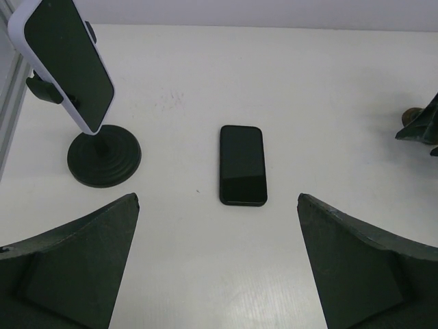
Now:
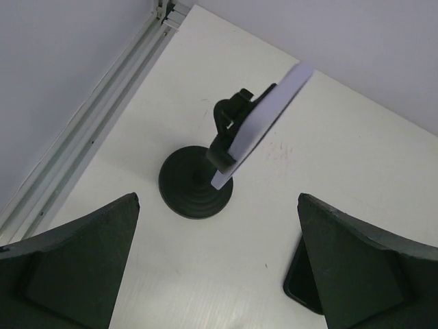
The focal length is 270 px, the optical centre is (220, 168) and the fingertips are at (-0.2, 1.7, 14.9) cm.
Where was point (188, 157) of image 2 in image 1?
[86, 139]
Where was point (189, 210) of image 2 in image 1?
[106, 178]
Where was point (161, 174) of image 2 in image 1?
[69, 164]
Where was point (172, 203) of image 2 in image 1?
[88, 180]
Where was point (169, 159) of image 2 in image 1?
[70, 149]
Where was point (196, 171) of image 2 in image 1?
[97, 144]
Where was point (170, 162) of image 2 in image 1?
[72, 151]
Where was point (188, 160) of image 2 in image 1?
[87, 141]
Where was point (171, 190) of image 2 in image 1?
[83, 171]
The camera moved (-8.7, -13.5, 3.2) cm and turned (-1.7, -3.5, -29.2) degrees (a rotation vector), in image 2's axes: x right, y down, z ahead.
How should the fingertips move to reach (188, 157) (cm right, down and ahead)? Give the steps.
Same point in image 1: (86, 139)
Lens distortion: small
Without the rotation = (86, 139) rotated by (1.7, 3.5, 29.2) degrees = (137, 75)
Shift in y = 75 - 157 = -82 px
Pixels from centre = 75 - 168 = -93 px
Depth = (focal length * move down - pixels from centre * move ahead) / shift = (270 * (-13.5) - (-93) * 3.2) / (-82) = (-3645 - (-297.6)) / (-82) = -3347.4 / (-82) = 40.8 cm
Right of the camera = (x - centre x) * depth / focal length = (188 - 220) * 40.8 / 270 = -4.8 cm
Down from the camera = (y - centre y) * depth / focal length = (157 - 168) * 40.8 / 270 = -1.7 cm
Offset = (right, down, depth) - fingertips = (-4.8, -1.7, 40.8) - (-0.2, 1.7, 14.9) = (-4.6, -3.4, 25.9) cm
Would the fingertips close on that exact spot? no
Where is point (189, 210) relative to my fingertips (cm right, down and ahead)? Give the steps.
Same point in image 1: (106, 178)
Lens distortion: small
Without the rotation = (106, 178) rotated by (1.7, 3.5, 29.2) degrees = (135, 119)
Shift in y = 119 - 210 = -91 px
Pixels from centre = 119 - 168 = -49 px
Depth = (focal length * move down - pixels from centre * move ahead) / shift = (270 * (-13.5) - (-49) * 3.2) / (-91) = (-3645 - (-156.8)) / (-91) = -3488.2 / (-91) = 38.3 cm
Right of the camera = (x - centre x) * depth / focal length = (189 - 220) * 38.3 / 270 = -4.4 cm
Down from the camera = (y - centre y) * depth / focal length = (210 - 168) * 38.3 / 270 = 6.0 cm
Offset = (right, down, depth) - fingertips = (-4.4, 6.0, 38.3) - (-0.2, 1.7, 14.9) = (-4.2, 4.3, 23.4) cm
Would the fingertips close on that exact spot? no
